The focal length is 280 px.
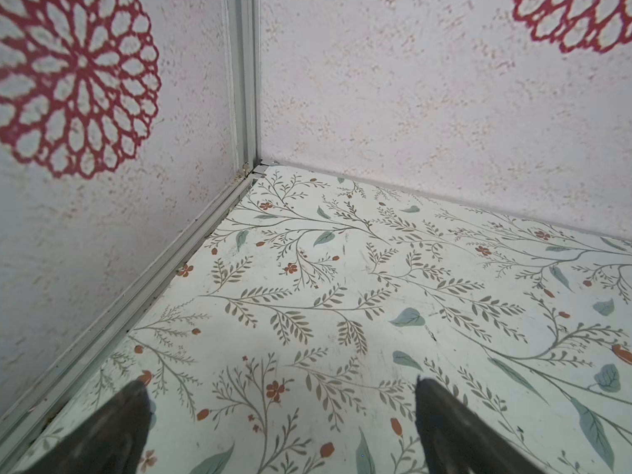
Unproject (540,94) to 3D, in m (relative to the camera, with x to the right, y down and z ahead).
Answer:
(0.262, -0.157, 0.362)

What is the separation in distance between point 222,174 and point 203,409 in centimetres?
33.6

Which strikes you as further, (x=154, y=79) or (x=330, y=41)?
(x=330, y=41)

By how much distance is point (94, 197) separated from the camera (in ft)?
0.784

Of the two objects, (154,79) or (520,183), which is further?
(520,183)

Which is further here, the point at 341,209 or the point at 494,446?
the point at 341,209

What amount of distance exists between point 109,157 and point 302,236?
208 millimetres

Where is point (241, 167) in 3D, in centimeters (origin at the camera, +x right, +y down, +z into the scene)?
(-13.4, -11.5, 48.0)

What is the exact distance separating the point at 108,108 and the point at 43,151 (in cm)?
6.6

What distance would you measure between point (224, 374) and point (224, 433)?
0.037m

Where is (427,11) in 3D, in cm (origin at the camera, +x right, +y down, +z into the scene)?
(12.7, -24.5, 34.0)

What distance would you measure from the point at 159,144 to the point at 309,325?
249 millimetres

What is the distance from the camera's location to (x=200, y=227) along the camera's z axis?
35.4 centimetres

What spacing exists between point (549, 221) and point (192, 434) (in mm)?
507

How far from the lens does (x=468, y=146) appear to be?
41.2cm

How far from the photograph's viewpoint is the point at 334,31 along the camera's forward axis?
37.1cm

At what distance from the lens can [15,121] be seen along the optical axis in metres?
0.170

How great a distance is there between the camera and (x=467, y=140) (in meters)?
0.408

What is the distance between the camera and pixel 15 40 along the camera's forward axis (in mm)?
160

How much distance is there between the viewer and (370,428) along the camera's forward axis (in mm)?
195

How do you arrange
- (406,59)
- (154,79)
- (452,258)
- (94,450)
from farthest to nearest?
(406,59) > (452,258) > (154,79) > (94,450)

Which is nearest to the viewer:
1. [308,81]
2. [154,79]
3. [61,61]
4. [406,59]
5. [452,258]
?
[61,61]

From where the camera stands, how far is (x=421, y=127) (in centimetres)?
41.3
